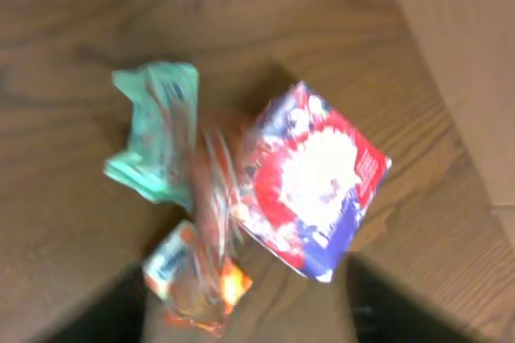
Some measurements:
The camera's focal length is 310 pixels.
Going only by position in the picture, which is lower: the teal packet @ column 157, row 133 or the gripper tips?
the gripper tips

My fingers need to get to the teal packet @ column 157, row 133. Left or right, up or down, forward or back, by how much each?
left 5.9 cm / up 0.1 cm / forward 14.5 cm

